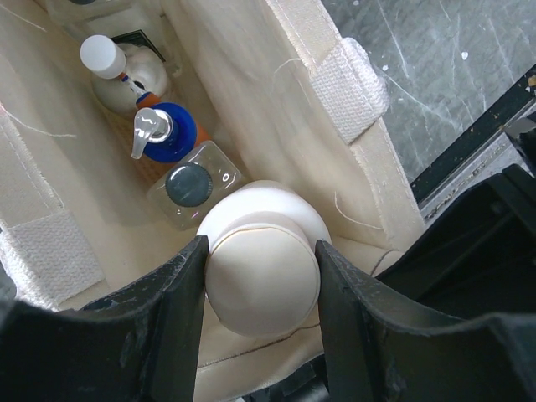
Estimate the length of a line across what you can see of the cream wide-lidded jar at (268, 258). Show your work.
Actual size: about 4.1 cm
Opposite edges: (205, 268), (314, 251)
Apparent size = sqrt((314 - 205)^2 + (268 - 251)^2) = 110 px
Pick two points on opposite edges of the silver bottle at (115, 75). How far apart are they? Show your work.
Actual size: about 6.9 cm
Opposite edges: (92, 85), (159, 59)
Apparent size = sqrt((159 - 92)^2 + (85 - 59)^2) = 72 px
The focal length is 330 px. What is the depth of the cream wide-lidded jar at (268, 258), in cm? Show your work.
Distance from the camera = focal length * actual size / apparent size = 330 * 4.1 / 110 = 12.3 cm
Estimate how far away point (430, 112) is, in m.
0.431
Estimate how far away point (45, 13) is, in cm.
29.0
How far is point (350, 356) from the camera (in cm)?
8.1
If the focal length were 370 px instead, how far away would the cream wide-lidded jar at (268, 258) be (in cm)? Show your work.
Distance from the camera = focal length * actual size / apparent size = 370 * 4.1 / 110 = 13.8 cm
